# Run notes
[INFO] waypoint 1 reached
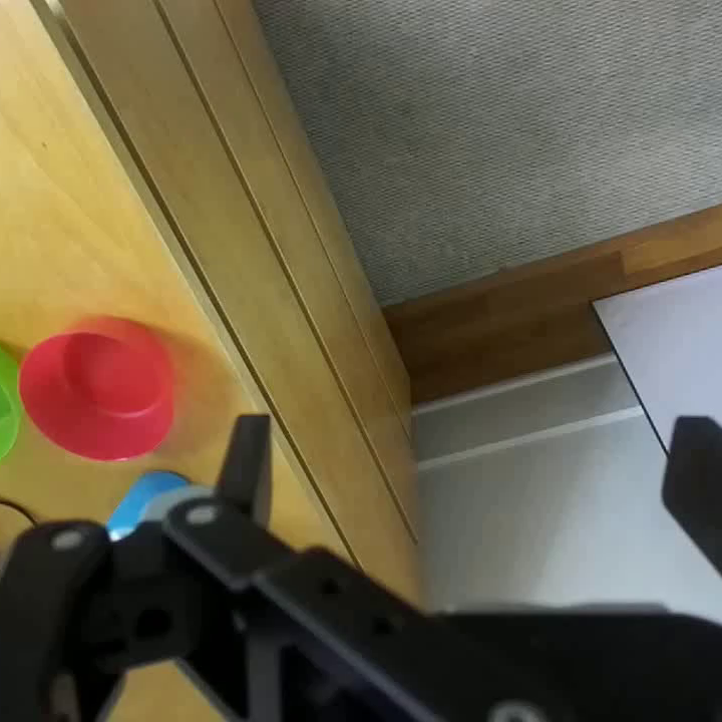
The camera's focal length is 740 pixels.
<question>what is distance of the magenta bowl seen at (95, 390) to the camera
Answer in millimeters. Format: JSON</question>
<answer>{"value_mm": 604}</answer>
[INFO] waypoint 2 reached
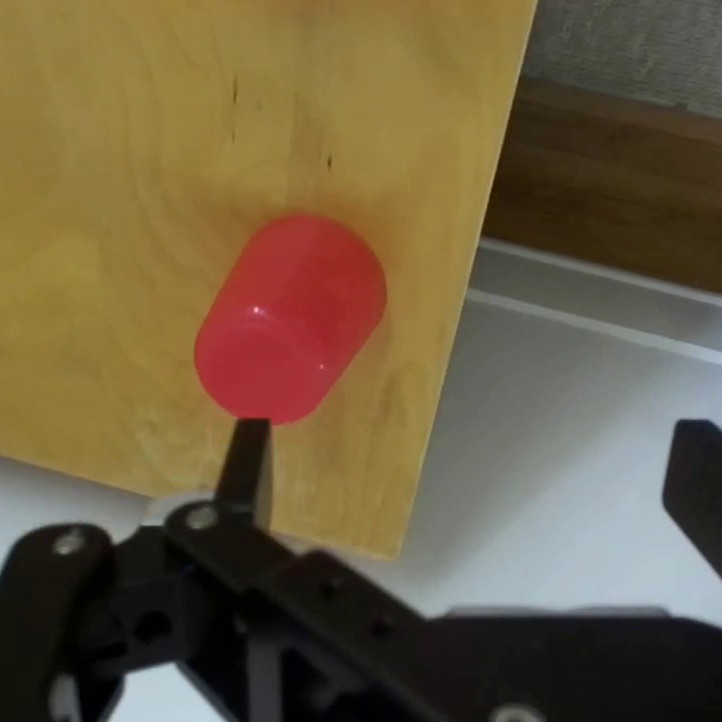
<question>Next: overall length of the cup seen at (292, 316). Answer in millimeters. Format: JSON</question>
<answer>{"value_mm": 101}</answer>
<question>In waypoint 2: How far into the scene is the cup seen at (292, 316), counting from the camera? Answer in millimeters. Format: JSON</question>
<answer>{"value_mm": 288}</answer>
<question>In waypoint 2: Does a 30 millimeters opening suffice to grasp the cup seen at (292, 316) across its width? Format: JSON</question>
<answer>{"value": false}</answer>
